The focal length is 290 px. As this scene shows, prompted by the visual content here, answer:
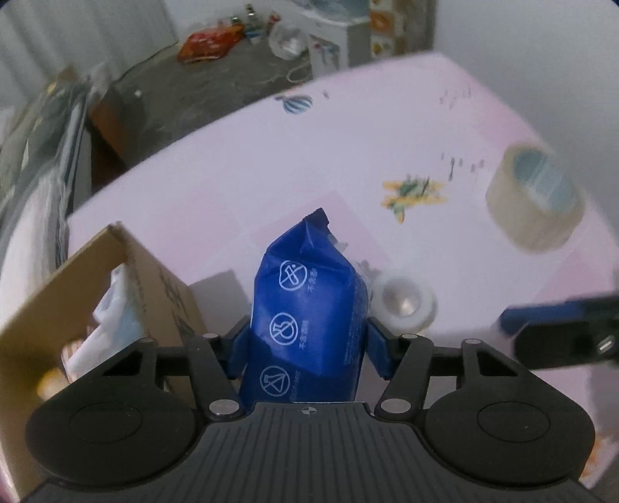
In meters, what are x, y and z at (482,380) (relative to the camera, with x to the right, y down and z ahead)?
(0.048, 0.035, 0.065)

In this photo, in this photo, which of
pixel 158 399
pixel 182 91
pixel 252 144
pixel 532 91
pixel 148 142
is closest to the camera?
pixel 158 399

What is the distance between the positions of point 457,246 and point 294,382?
190 mm

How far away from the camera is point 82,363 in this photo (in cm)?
10.0

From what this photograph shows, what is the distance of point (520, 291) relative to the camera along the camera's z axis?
207 millimetres

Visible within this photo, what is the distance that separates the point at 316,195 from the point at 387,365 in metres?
0.199

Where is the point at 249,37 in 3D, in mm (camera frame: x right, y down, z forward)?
(-400, -1428, 1485)

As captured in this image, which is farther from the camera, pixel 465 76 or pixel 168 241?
pixel 465 76

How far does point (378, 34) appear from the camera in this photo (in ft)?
2.322

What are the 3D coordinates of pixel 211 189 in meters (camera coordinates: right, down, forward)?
(-0.109, -0.072, 0.302)

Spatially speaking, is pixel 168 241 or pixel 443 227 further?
pixel 168 241

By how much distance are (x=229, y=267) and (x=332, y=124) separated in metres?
0.205

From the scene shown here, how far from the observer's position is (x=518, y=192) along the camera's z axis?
19.3 centimetres

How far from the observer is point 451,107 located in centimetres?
31.6

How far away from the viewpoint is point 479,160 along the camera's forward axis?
0.892ft

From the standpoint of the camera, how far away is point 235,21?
59.83 inches

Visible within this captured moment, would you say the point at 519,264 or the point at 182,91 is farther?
the point at 182,91

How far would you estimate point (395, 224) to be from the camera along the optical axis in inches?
9.90

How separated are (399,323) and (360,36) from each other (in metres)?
0.987

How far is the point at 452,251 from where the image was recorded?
0.233 meters

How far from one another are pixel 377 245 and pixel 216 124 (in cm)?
27.6

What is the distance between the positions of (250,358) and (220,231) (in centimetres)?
17.3

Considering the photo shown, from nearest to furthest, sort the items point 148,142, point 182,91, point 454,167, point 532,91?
point 454,167, point 532,91, point 148,142, point 182,91
